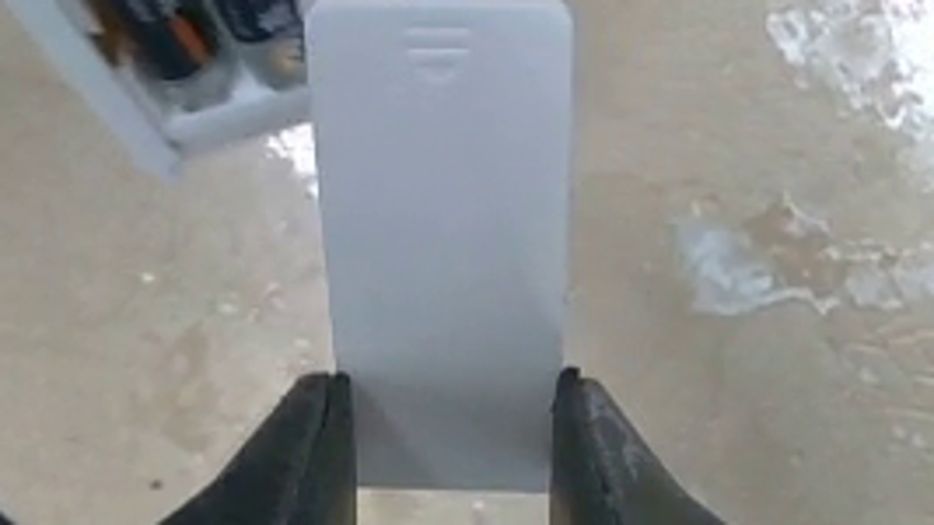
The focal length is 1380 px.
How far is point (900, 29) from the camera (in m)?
0.24
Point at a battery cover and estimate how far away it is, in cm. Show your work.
Location: (435, 85)
Edge pixels: (323, 217), (568, 217)
Span in the image = 568 - 323 = 245 px
Real span ≈ 2.5 cm
Distance = focal length * real span / span in the image = 1380 * 2.5 / 245 = 14.1 cm
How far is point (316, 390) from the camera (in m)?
0.14
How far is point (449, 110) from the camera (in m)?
0.13
